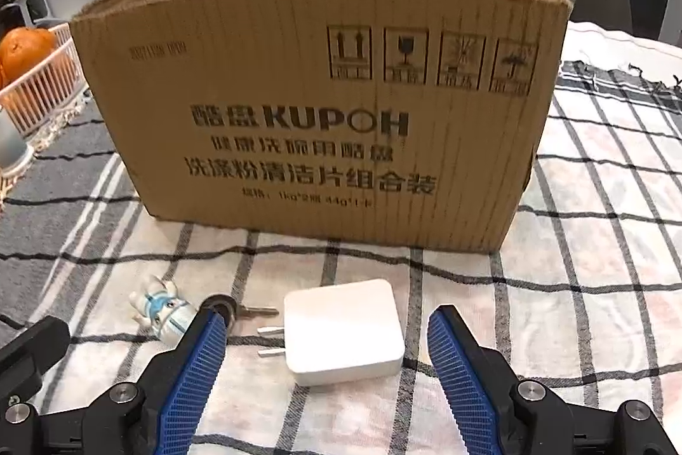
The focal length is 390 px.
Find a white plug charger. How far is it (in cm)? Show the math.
Location: (343, 342)
Edge pixels: (284, 341), (400, 325)
Apparent span = √((400 − 284)² + (341 − 325)²) = 117 px
True span ≈ 5.5 cm
Depth = focal length × true span ÷ apparent span = 390 × 5.5 ÷ 117 = 18.3 cm
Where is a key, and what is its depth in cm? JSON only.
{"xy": [250, 313], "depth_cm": 21.0}
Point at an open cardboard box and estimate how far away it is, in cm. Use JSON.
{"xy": [320, 119], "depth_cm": 17.1}
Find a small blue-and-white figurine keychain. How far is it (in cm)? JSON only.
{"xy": [161, 310], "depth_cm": 18.7}
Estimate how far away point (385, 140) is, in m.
0.172
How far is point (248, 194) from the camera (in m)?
0.220
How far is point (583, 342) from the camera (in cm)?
17.5
